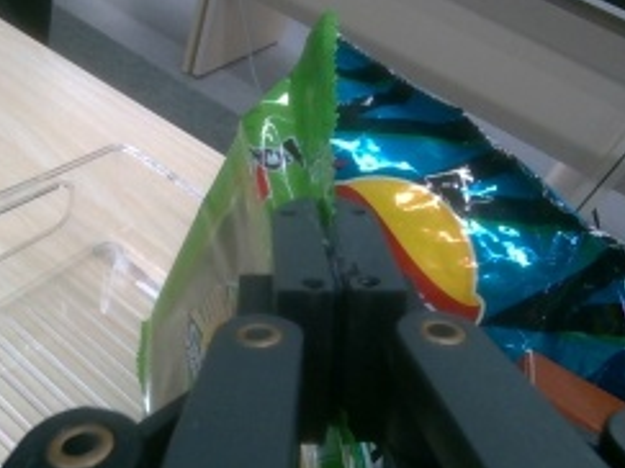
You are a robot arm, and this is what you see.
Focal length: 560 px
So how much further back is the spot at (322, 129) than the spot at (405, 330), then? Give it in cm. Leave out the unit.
4.5
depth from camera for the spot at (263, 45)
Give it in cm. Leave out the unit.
205.4
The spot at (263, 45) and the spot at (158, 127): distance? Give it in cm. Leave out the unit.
172.1
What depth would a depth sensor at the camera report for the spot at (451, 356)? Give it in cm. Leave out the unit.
6.9
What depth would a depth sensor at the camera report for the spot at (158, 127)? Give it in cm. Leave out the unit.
45.0
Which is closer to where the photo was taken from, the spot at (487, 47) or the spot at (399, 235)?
spot at (399, 235)
